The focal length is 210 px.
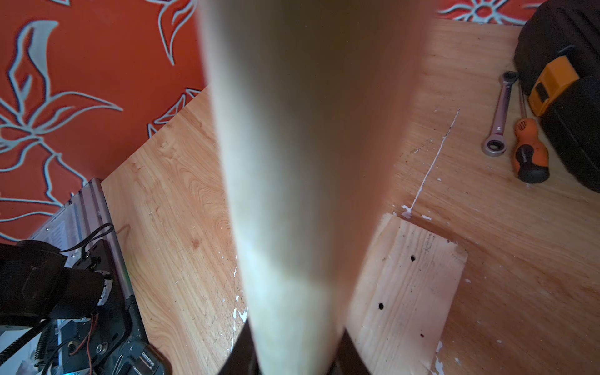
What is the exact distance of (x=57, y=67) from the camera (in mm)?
410

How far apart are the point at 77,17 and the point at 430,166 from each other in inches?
26.14

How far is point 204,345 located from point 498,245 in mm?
353

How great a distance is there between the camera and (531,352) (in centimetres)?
17.9

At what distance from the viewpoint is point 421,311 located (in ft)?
0.598

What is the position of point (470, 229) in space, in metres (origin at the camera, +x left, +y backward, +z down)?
(-0.197, -0.233, 0.049)

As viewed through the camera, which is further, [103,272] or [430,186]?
[103,272]

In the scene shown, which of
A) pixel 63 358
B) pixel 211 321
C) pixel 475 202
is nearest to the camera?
pixel 475 202

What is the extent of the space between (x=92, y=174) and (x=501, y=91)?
0.840m

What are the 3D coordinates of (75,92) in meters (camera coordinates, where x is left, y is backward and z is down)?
(0.460, -0.443, -0.178)

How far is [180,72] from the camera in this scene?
55.3 cm

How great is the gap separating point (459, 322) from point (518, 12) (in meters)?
0.467

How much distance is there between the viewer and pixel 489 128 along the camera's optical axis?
279 millimetres

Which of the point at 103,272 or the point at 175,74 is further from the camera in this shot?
the point at 175,74

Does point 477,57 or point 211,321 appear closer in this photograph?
point 211,321

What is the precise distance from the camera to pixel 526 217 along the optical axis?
0.731 ft

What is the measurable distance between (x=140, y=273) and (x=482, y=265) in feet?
1.542

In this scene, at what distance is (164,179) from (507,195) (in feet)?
1.812

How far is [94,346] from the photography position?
29.3 centimetres

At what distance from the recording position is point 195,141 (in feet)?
1.542

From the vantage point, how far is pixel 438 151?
0.941 ft

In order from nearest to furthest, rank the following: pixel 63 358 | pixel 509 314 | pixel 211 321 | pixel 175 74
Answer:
pixel 509 314
pixel 211 321
pixel 63 358
pixel 175 74

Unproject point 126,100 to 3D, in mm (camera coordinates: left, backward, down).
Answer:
(404, -506, -185)
